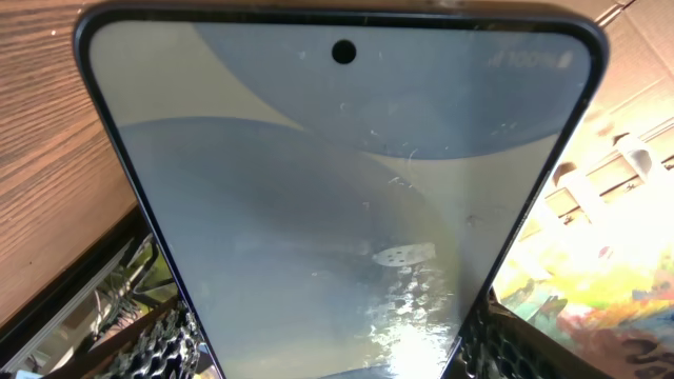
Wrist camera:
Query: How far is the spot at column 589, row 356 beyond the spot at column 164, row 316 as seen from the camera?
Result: 48.6 inches
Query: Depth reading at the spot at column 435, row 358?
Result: 3.9 inches
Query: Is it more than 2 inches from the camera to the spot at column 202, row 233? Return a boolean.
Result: True
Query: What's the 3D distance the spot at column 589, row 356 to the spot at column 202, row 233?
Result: 67.5 inches
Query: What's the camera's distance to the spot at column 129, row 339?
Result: 2.6 inches
